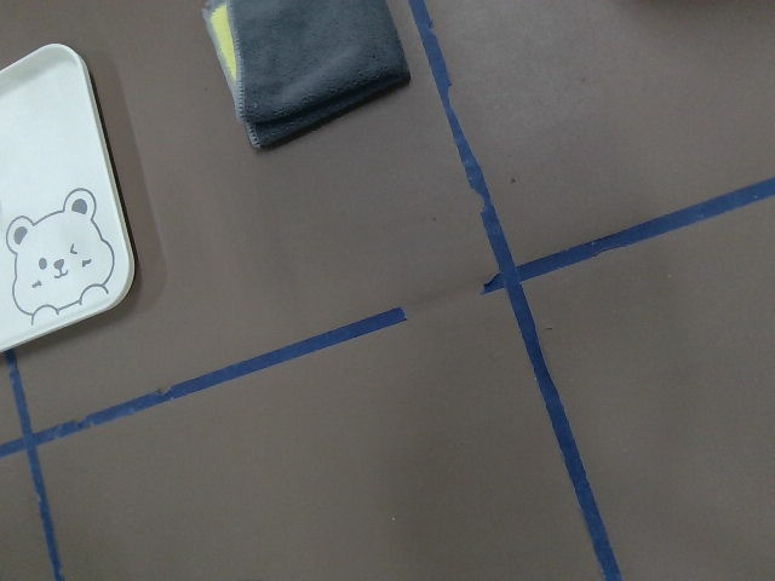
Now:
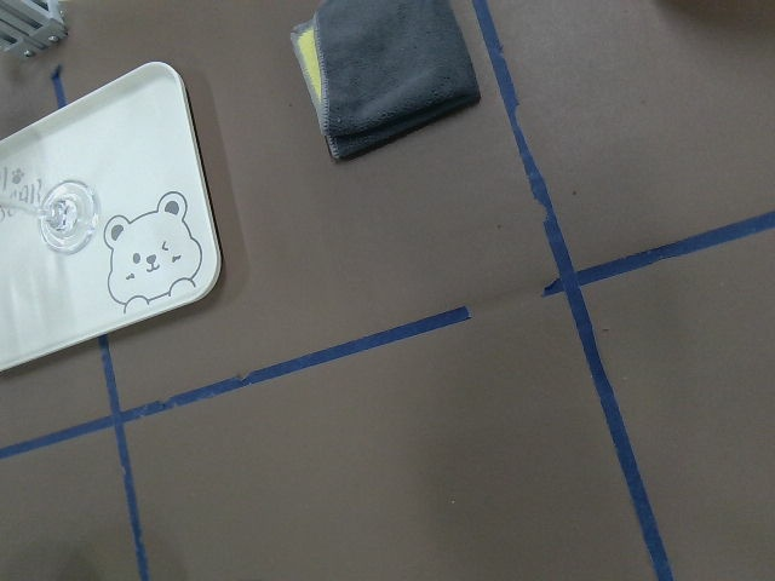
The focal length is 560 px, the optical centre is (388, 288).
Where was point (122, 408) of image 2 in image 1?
[35, 429]
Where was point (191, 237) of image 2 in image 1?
[102, 239]
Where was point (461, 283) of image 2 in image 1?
[396, 282]
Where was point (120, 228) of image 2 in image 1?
[24, 230]
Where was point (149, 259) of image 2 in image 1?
[57, 264]
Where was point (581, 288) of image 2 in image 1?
[523, 284]
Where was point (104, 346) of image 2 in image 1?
[12, 362]
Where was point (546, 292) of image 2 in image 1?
[486, 289]
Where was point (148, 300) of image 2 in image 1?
[57, 310]
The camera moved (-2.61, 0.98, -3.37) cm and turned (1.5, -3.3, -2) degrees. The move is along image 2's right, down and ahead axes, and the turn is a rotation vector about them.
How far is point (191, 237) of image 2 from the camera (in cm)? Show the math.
Match in image 1: (102, 239)
Lens distortion: small
Corrected for the turn = (102, 239) rotated by (-1.5, 3.3, 2) degrees = (144, 246)
Parallax in x = 144 − 191 = -47 px
Pixels from centre = 144 − 388 = -244 px
Depth = (focal length × move right − pixels from centre × move ahead) ÷ parallax = (560 × (-2.61) − (-244) × (-3.37)) ÷ (-47) = (-1461.6 − 822.28) ÷ (-47) = -2283.88 ÷ (-47) = 48.6 cm
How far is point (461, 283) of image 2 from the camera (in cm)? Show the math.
Match in image 1: (396, 282)
Lens distortion: small
Corrected for the turn = (396, 282) rotated by (-1.5, 3.3, 2) degrees = (428, 298)
Parallax in x = 428 − 461 = -33 px
Pixels from centre = 428 − 388 = 40 px
Depth = (focal length × move right − pixels from centre × move ahead) ÷ parallax = (560 × (-2.61) − 40 × (-3.37)) ÷ (-33) = (-1461.6 − (-134.8)) ÷ (-33) = -1326.8 ÷ (-33) = 40.2 cm
